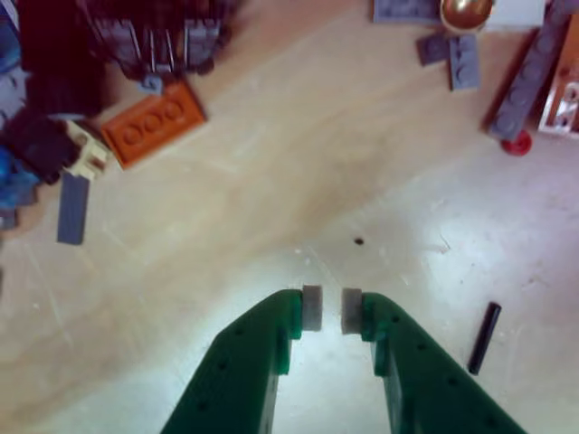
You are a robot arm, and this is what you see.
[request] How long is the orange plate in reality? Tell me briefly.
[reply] Looks like 5.9cm.
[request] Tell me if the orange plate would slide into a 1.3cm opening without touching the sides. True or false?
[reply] False
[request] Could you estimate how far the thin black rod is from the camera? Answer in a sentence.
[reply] The camera is 18.2cm from the thin black rod.
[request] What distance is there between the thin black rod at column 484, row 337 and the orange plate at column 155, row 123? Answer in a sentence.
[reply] It's about 22.9cm.
